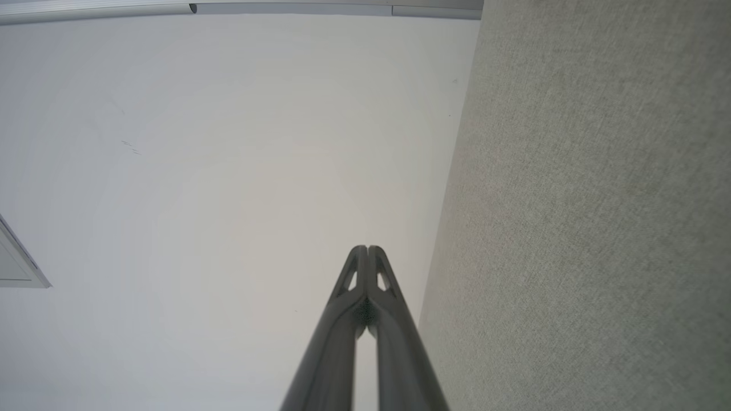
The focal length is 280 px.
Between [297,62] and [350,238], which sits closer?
[297,62]

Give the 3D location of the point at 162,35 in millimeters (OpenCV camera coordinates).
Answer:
(-365, -346, 492)

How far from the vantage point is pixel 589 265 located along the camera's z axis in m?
0.146

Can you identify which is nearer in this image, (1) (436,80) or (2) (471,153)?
(2) (471,153)

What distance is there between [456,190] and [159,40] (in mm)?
590

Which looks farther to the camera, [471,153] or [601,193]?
[471,153]

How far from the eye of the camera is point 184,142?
23.16 inches

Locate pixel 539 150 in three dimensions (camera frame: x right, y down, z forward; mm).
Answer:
(114, -49, 180)

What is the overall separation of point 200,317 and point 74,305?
0.330 metres

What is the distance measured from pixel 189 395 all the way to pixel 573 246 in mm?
1195

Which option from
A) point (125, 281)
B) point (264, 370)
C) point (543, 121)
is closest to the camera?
point (543, 121)

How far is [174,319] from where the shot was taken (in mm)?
765

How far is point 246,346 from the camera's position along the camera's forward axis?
85.4 centimetres

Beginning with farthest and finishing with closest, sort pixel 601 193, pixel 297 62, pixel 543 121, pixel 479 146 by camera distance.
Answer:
pixel 297 62, pixel 479 146, pixel 543 121, pixel 601 193

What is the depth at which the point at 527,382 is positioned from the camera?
0.193m

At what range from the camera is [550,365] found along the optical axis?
0.566 feet

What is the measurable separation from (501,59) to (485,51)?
4.0cm

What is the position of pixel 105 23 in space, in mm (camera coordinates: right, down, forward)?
(-461, -362, 473)

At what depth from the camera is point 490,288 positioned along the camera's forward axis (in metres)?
0.237

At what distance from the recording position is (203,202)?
65.1 centimetres

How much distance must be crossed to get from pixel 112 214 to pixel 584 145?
837mm

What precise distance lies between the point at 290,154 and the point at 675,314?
0.611 m

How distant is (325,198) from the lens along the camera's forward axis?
66.4cm
